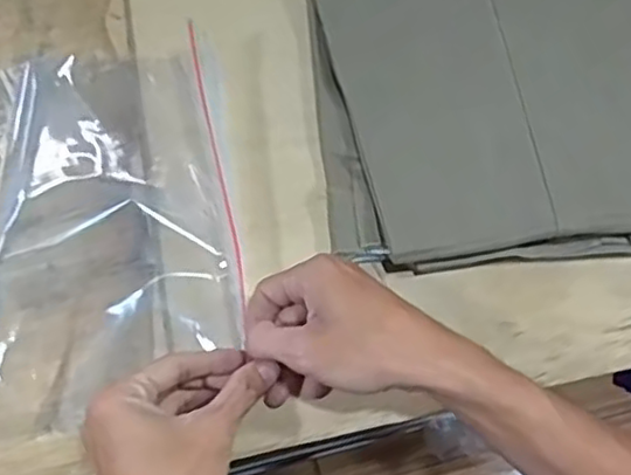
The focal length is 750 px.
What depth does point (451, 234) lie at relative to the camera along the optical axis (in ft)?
1.62

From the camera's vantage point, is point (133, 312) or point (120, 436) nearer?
point (120, 436)

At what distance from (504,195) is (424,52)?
12.3 cm

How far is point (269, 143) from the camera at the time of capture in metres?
0.55

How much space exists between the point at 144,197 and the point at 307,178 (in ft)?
0.38

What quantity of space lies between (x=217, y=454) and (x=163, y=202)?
19.4 centimetres

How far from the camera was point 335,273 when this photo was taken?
445 mm

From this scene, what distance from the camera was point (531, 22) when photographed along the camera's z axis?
0.55m

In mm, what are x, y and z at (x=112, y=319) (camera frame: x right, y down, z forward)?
(-133, 55, 502)

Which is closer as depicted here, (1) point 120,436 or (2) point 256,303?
(1) point 120,436

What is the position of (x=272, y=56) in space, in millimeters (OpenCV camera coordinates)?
(-31, -136, 584)

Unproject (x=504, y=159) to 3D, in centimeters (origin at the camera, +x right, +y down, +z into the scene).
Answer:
(13.0, -5.3, 51.3)

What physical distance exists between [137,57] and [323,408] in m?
0.30

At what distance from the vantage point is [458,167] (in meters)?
0.52

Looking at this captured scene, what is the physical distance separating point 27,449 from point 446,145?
0.34 meters

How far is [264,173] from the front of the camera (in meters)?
0.54

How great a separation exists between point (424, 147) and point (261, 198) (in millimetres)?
120

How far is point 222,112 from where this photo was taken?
21.55 inches

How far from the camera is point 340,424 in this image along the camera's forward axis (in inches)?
18.81

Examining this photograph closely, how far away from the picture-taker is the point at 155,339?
1.632 feet
